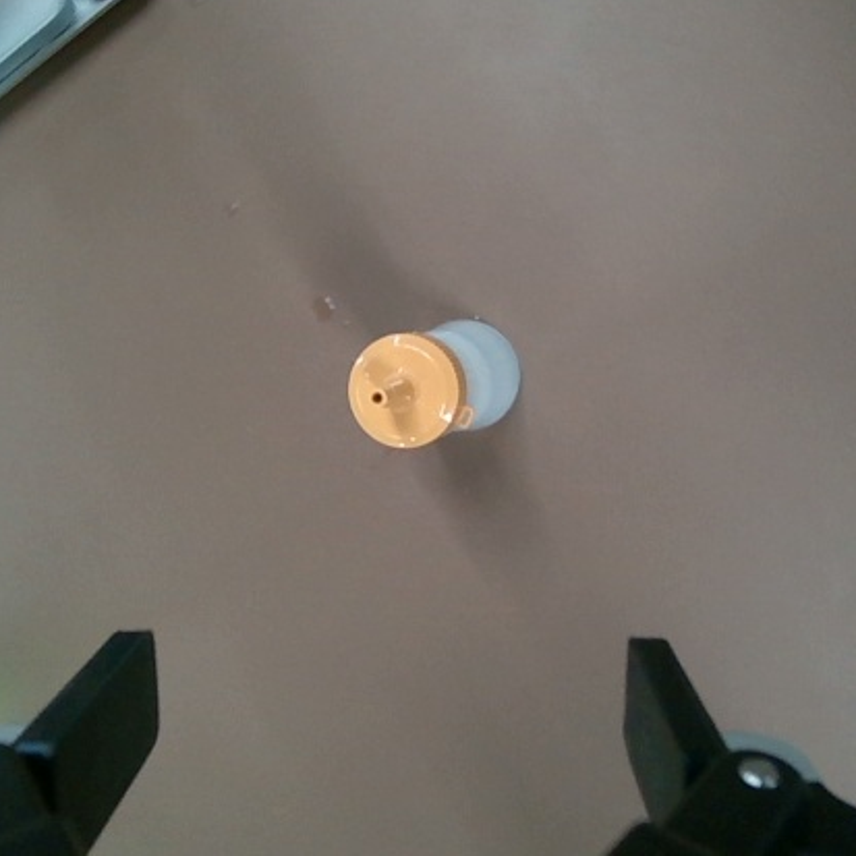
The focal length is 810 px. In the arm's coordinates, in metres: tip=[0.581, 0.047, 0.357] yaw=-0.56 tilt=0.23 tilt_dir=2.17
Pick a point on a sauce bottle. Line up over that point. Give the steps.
Sauce bottle: at (430, 384)
Spot straight below the gripper: (545, 440)
Offset right in the image ≈ -0.037 m
Offset up in the image ≈ 0.044 m
Image right, in the arm's axes = (cos(yaw), sin(yaw)) = (cos(-0.56), sin(-0.56)) = (0.847, -0.531)
Image up, in the arm's axes = (-sin(yaw), cos(yaw)) = (0.531, 0.847)
Move = offset right · image right + offset up · image up = -0.037 · (0.847, -0.531) + 0.044 · (0.531, 0.847) = (-0.008, 0.057) m
Goal = tip + move = (0.581, 0.047) + (-0.008, 0.057) = (0.573, 0.104) m
Distance to move = √((-0.008)² + 0.057²) = 0.058 m
Lined up before moving (within 0.02 m)? 0.058 ≥ 0.02, so no
